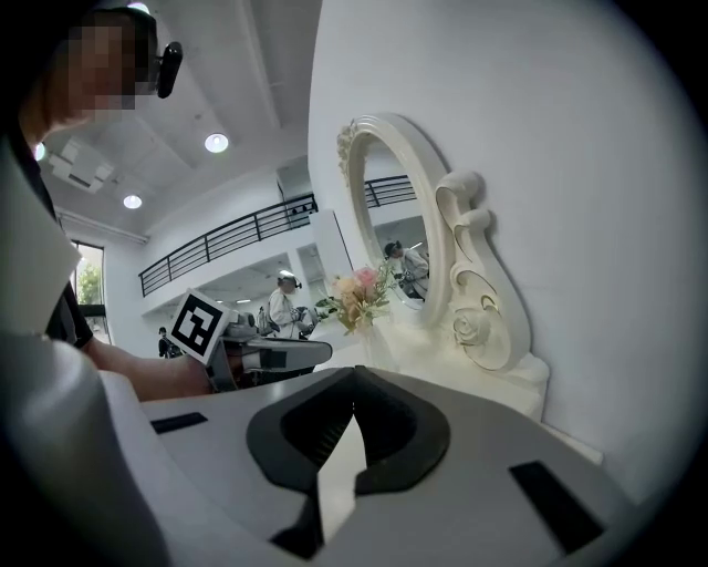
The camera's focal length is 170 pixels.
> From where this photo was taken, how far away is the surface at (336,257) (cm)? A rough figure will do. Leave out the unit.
152
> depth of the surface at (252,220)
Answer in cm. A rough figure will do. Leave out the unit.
350
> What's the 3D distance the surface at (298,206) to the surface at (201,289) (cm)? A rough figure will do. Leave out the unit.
324
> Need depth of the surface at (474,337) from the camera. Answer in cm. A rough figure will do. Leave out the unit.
23
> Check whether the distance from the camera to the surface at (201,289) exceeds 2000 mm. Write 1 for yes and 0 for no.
1
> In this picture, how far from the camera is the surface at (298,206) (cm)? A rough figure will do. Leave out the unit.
374
